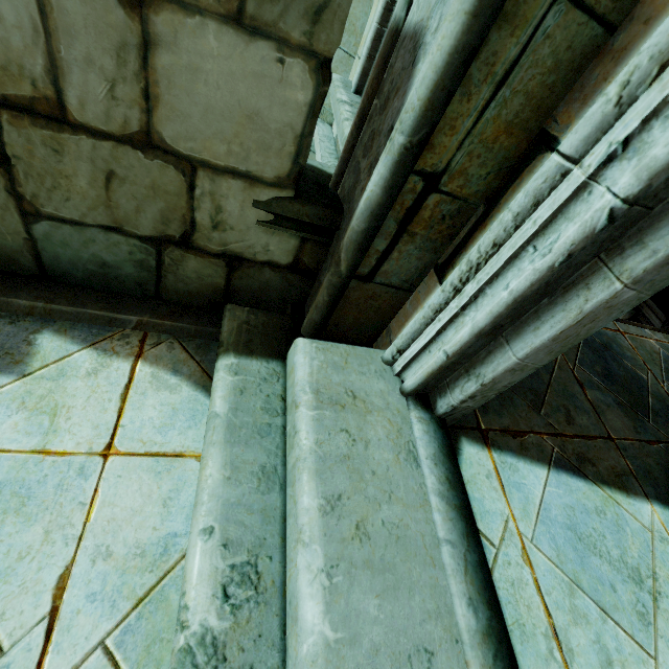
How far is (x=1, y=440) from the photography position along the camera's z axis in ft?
3.94

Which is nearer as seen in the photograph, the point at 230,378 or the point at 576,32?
the point at 576,32

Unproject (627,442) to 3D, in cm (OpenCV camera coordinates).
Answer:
(168, 62, 192)

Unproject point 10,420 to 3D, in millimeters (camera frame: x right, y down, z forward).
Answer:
(-1205, 321, 1246)

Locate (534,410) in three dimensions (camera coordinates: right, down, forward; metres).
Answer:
(1.08, 0.41, 1.80)

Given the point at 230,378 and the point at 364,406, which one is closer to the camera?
the point at 364,406

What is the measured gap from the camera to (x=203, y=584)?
0.98 meters

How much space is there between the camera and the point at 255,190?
1.30 m

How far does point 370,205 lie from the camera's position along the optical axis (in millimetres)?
1117

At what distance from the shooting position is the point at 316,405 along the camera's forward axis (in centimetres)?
124

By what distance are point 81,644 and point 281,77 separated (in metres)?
1.80

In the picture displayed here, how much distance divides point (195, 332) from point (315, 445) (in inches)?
37.3

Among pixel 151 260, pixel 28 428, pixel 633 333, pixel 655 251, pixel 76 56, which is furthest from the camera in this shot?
pixel 633 333

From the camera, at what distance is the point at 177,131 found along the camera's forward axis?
1.10 m

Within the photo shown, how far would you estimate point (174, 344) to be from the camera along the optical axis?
1.66m

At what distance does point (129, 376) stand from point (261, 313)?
2.14 ft

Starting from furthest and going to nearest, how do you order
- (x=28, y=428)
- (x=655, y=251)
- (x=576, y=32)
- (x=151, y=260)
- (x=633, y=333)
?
(x=633, y=333) > (x=151, y=260) > (x=28, y=428) > (x=576, y=32) > (x=655, y=251)

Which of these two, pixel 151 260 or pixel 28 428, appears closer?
pixel 28 428

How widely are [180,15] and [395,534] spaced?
1.61 metres

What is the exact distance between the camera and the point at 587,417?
1.93 metres

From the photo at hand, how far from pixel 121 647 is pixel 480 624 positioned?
1077 millimetres

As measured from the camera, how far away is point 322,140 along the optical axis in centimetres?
318

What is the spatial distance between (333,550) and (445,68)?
4.34ft
